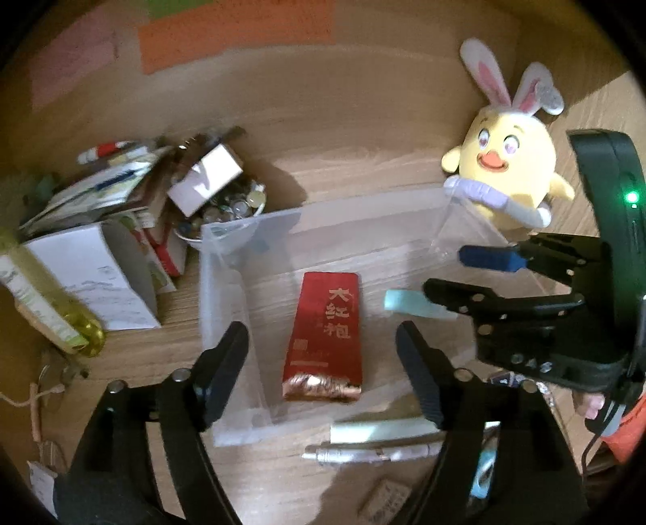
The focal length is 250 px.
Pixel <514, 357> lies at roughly 3.1 in from the camera.
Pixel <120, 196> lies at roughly 5.3 in from the camera.
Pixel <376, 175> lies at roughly 13.5 in from the camera.
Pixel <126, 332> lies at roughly 7.8 in from the camera.
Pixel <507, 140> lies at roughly 8.6 in from the camera.
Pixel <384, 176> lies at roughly 13.8 in from the camera.
